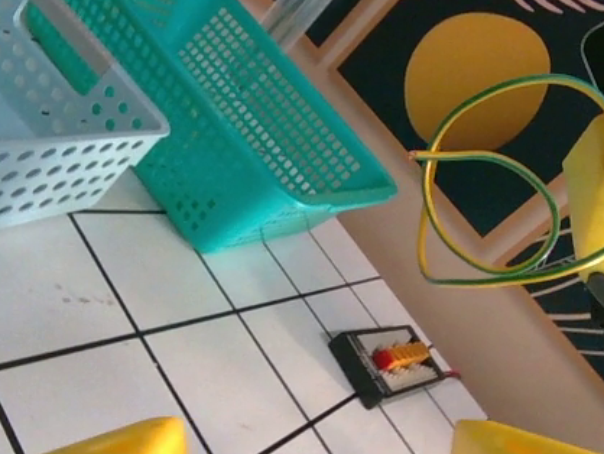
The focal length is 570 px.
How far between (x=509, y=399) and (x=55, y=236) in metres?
0.554

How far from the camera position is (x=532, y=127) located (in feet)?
2.213

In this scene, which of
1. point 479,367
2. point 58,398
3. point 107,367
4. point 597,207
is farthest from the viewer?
point 479,367

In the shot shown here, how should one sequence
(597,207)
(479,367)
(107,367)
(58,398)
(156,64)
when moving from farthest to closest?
1. (479,367)
2. (156,64)
3. (107,367)
4. (58,398)
5. (597,207)

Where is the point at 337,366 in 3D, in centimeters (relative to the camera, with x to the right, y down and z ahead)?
(3.0, 11.8, 48.3)

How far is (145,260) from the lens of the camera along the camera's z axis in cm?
40.2

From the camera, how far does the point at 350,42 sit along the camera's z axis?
2.595ft

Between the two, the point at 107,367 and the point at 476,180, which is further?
the point at 476,180

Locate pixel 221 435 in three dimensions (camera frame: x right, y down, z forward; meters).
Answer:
(-0.048, 0.126, 0.341)

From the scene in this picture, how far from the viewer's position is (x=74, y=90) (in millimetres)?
396

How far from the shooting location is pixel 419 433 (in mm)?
501

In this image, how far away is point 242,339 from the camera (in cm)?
41.9

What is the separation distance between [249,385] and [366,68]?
0.523m

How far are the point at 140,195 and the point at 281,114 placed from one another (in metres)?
0.235

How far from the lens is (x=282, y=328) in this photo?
18.29 inches

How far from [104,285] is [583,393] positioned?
21.64 inches

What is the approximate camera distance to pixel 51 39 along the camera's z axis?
0.409m

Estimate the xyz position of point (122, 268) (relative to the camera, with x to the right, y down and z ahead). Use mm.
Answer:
(-120, 28, 381)

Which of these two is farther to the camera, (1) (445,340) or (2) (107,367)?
(1) (445,340)

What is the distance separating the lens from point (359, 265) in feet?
2.195

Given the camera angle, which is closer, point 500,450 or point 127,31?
point 500,450

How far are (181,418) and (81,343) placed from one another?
0.233 feet

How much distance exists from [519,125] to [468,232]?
0.141m
